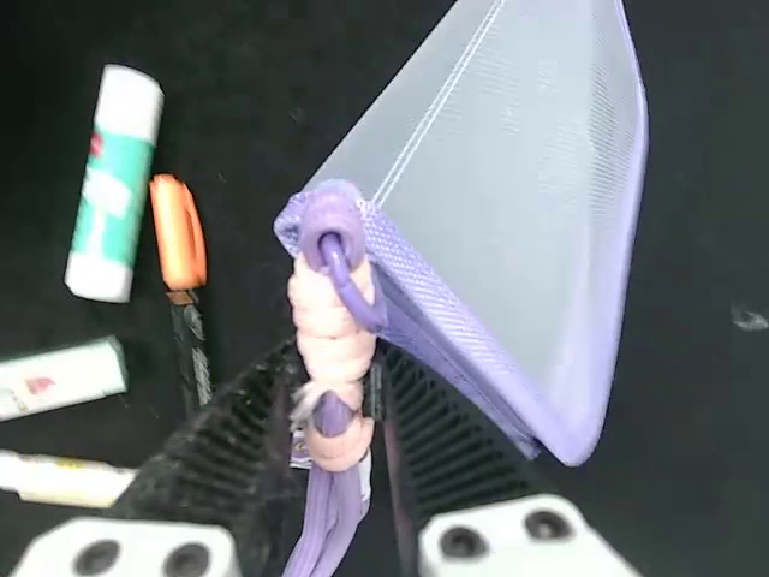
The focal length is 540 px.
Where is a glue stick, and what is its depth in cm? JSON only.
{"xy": [114, 180], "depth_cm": 20.6}
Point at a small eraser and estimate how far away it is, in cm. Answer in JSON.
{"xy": [60, 379], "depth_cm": 21.0}
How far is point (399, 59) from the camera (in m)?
0.254
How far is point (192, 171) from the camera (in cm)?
23.1
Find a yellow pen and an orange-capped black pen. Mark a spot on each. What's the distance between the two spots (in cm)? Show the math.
Yellow pen: pixel (54, 477), depth: about 21.9 cm
Orange-capped black pen: pixel (182, 235), depth: about 22.5 cm
Gap in the image plane: about 10.9 cm
Depth gap = 22.5 - 21.9 = 0.6 cm
Straight-line distance = sqrt(gap in the image plane^2 + depth gap^2) = sqrt(10.9^2 + 0.6^2) = 10.9 cm
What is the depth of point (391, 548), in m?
0.264
